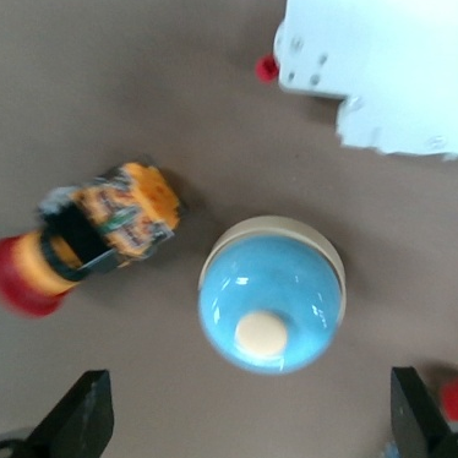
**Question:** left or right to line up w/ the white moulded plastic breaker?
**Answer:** Looks like right.

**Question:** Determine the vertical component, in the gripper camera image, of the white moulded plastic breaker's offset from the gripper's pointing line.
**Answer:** Roughly 4.5 inches up.

